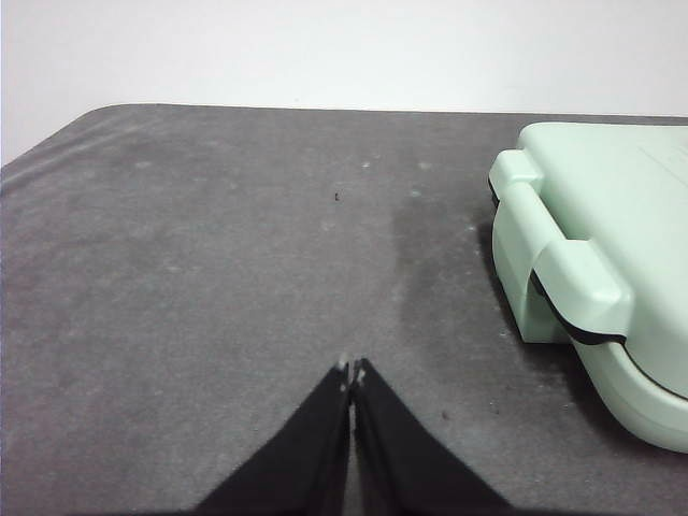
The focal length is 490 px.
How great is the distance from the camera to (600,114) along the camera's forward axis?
2.276 feet

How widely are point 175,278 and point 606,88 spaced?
0.628 metres

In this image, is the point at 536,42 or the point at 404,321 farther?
the point at 536,42

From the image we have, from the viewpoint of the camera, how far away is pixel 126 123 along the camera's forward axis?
2.060 ft

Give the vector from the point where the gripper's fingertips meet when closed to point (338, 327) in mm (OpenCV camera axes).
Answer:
(-10, 14, 186)

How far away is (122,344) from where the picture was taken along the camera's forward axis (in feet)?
0.966

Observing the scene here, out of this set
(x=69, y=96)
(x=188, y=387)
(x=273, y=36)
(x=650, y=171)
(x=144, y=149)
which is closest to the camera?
(x=188, y=387)

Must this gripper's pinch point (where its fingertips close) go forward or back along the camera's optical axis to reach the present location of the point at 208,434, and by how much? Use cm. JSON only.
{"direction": "forward", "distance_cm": 12.0}

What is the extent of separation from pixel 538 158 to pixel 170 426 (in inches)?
10.99

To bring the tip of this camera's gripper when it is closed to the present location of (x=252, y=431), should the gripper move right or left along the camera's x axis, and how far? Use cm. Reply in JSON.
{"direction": "left", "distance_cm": 5.1}

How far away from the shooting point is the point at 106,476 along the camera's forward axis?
0.224 metres

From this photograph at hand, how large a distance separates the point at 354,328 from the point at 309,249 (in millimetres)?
97

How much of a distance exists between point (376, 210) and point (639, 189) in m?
0.214

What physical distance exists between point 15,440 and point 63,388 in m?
0.034

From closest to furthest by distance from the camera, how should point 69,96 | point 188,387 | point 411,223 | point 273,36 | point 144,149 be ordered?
1. point 188,387
2. point 411,223
3. point 144,149
4. point 273,36
5. point 69,96

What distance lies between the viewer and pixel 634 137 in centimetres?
35.1

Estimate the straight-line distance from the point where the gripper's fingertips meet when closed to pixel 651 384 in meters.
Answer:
0.148

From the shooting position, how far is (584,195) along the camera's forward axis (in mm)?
276

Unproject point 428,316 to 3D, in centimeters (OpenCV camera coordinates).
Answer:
(5.0, 3.8, 31.9)

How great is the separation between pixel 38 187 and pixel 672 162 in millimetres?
527

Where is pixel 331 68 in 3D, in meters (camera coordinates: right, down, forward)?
(-0.028, -0.258, 0.664)

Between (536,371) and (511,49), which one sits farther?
(511,49)

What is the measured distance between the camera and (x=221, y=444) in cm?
23.9

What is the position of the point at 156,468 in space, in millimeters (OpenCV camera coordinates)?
(-91, 98, 228)

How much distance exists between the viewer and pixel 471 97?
0.683 metres

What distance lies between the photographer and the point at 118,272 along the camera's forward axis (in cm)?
35.5
